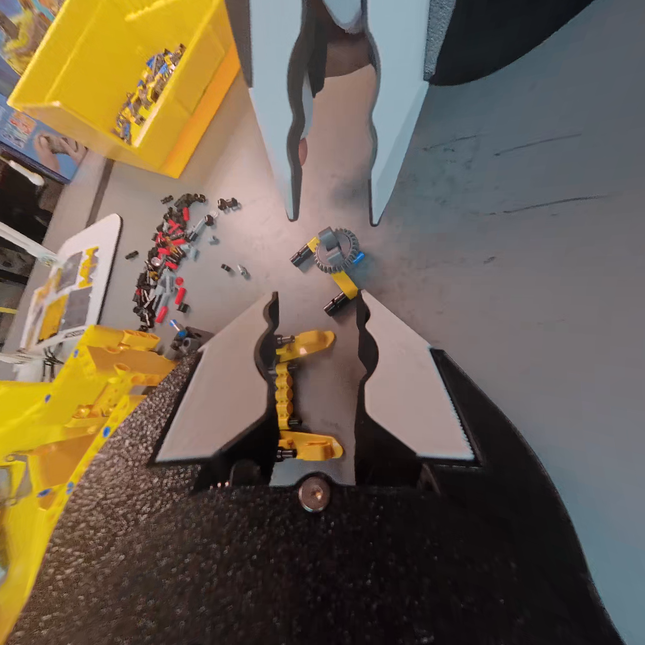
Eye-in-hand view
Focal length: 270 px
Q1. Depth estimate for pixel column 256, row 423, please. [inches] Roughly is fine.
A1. approx. 3in

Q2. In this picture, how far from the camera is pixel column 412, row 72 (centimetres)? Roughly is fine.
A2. approx. 12cm

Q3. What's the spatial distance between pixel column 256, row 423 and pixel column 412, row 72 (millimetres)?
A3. approx. 152mm

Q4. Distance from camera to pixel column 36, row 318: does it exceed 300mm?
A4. yes

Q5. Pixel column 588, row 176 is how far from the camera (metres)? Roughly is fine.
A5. approx. 0.13m

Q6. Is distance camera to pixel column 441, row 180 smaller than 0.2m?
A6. yes

